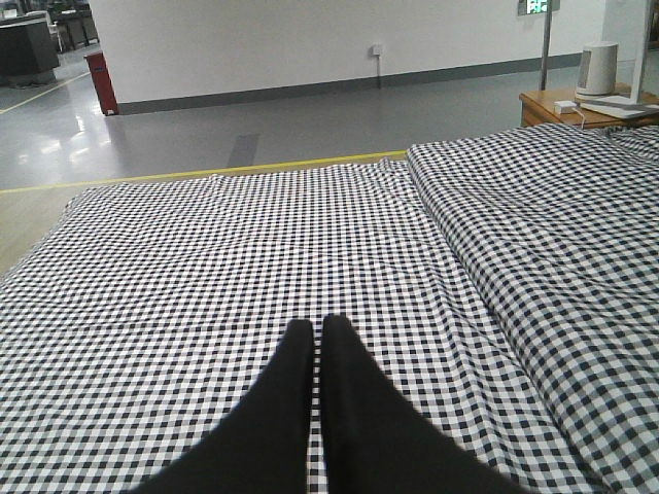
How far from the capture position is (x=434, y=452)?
67 millimetres

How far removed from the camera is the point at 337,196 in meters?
1.337

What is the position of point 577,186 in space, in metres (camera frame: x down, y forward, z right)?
(-0.079, 1.040, 0.525)

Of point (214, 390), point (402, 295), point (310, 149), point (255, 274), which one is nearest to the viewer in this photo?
point (214, 390)

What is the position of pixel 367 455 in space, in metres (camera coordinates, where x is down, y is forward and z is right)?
(0.029, 0.066, 0.006)

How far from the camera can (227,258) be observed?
1094 millimetres

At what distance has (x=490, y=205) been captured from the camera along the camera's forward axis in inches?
40.89

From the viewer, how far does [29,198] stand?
309.2 cm

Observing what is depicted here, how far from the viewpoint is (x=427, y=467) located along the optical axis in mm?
62

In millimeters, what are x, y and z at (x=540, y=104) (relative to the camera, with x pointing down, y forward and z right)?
(-447, 1891, 819)

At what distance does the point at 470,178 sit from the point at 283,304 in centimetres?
56.0

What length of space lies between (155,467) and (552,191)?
0.878 m

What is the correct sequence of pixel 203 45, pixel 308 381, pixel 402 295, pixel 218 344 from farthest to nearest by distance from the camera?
pixel 203 45
pixel 402 295
pixel 218 344
pixel 308 381

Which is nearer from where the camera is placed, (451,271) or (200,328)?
(200,328)

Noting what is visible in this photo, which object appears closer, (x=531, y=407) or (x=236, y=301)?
(x=531, y=407)

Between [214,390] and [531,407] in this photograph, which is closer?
[531,407]

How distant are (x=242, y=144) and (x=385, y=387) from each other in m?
3.618

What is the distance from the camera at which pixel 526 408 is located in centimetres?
65.1

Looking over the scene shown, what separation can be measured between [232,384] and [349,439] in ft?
2.350

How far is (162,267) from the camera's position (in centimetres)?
109.1

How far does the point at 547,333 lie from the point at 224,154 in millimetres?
2996

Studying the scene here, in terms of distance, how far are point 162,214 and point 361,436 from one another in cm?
135.5

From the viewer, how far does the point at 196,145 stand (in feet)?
12.180
